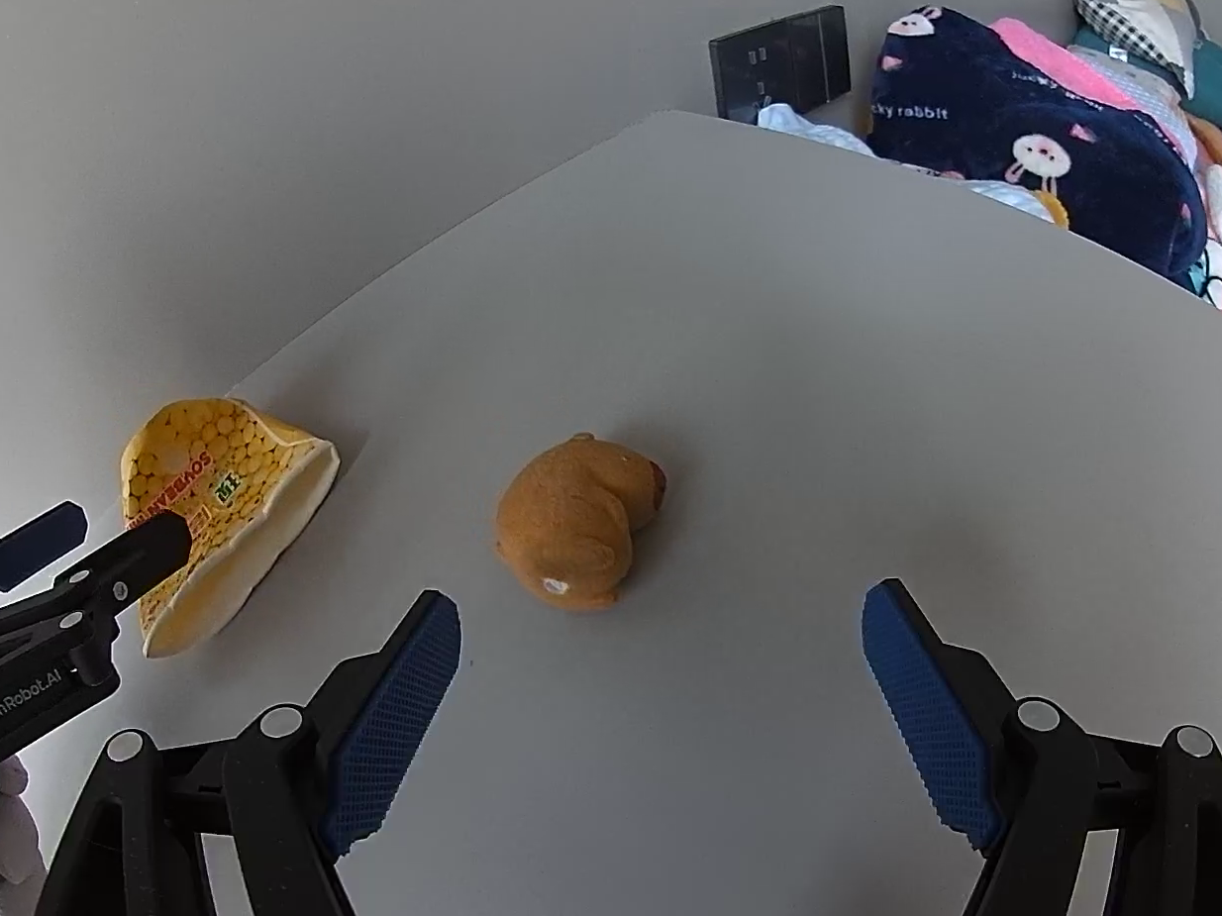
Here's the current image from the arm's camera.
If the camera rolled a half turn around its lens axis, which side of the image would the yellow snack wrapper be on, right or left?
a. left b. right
b. right

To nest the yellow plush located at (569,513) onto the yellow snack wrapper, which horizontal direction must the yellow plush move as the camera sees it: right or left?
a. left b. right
a. left

